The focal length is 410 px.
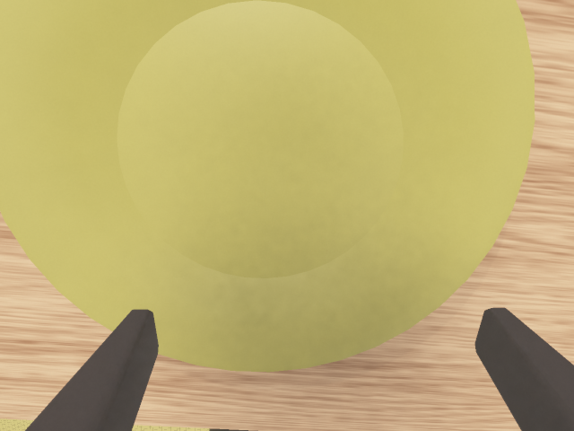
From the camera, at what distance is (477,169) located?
0.17 metres

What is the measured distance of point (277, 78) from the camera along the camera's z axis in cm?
16.0

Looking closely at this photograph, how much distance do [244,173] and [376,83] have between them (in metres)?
0.07

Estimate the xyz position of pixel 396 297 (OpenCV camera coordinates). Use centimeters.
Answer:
(5.2, 3.9, 19.3)

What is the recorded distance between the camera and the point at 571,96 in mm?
171

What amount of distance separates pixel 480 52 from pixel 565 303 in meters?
0.15

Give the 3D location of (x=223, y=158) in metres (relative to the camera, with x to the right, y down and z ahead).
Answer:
(-0.027, -0.024, 0.173)

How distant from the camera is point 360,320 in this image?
0.20 m

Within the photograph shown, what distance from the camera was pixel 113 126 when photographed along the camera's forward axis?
0.17 metres

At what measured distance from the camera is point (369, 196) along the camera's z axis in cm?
18.3

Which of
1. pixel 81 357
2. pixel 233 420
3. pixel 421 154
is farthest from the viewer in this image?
pixel 233 420

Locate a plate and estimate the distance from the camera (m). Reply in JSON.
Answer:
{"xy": [262, 163], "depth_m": 0.174}

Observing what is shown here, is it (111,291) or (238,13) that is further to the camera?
(111,291)

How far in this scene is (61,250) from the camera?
0.17 metres

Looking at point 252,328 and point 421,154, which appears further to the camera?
point 252,328

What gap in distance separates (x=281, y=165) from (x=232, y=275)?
0.196 ft

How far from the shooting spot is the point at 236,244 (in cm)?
19.1
